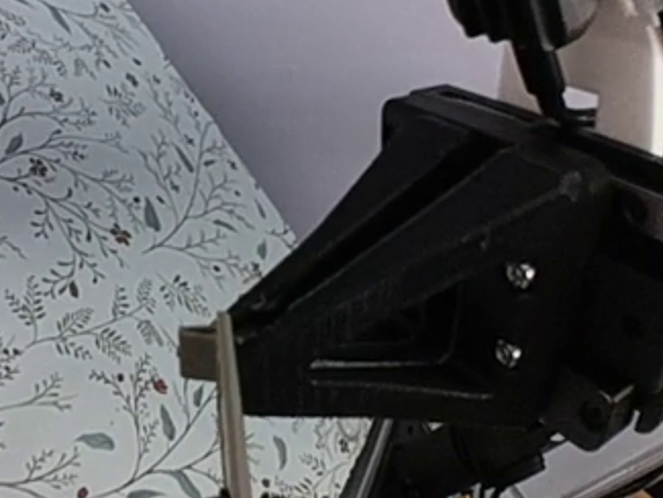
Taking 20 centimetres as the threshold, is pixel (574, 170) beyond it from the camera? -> No
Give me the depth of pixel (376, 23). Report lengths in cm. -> Looks like 70.6 centimetres.
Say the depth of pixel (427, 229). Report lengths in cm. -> 14.1 centimetres or so.
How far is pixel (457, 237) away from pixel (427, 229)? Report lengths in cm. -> Best guess: 0.7 centimetres.
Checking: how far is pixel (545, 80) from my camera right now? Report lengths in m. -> Roughly 0.154 metres.
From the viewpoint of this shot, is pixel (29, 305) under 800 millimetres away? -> Yes
